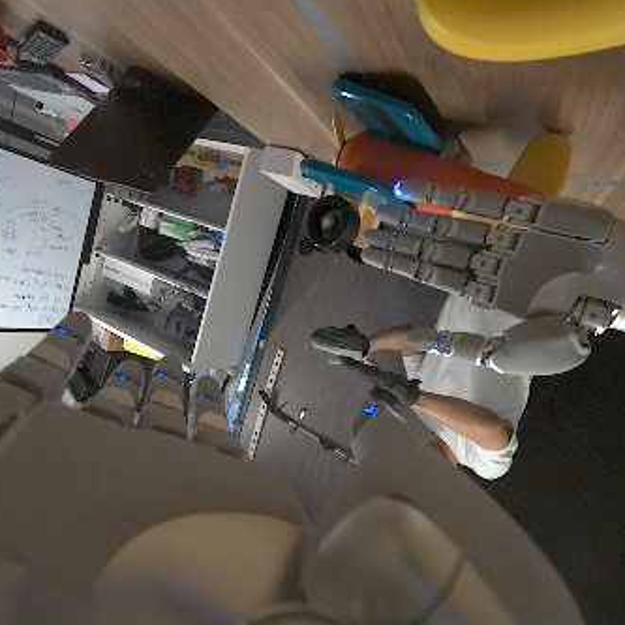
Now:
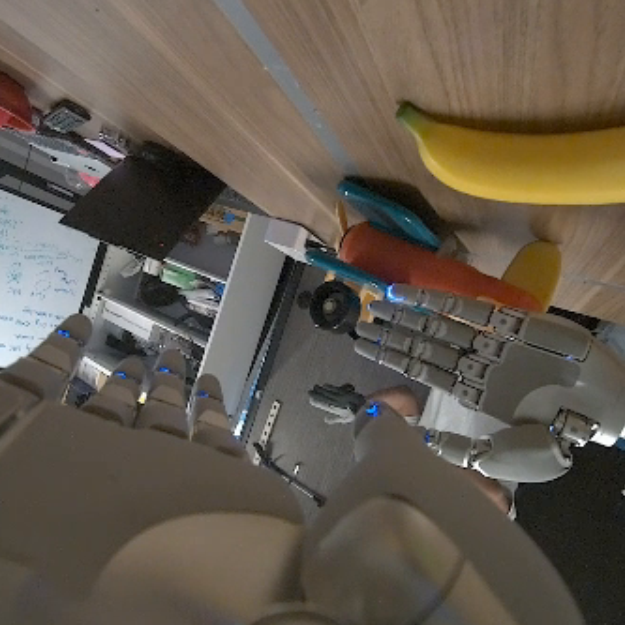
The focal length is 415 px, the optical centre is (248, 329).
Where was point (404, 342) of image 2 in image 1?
[413, 245]
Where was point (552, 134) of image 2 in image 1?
out of view
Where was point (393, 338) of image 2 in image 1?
[401, 242]
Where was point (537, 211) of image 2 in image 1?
[549, 87]
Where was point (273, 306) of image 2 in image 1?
[273, 256]
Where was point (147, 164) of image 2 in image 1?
[132, 93]
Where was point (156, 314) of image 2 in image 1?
[156, 268]
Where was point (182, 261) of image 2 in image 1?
[180, 212]
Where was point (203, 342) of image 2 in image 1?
[204, 293]
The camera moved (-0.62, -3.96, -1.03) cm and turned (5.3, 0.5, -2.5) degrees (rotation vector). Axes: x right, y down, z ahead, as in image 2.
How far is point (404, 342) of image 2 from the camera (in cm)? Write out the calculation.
Same point in image 1: (413, 245)
Lens distortion: small, but non-square pixels can throw off triangulation
Estimated depth ≈ 37.3 cm
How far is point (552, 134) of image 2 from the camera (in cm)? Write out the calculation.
Same point in image 1: out of view, so can't triangulate
Estimated depth ≈ 25.0 cm
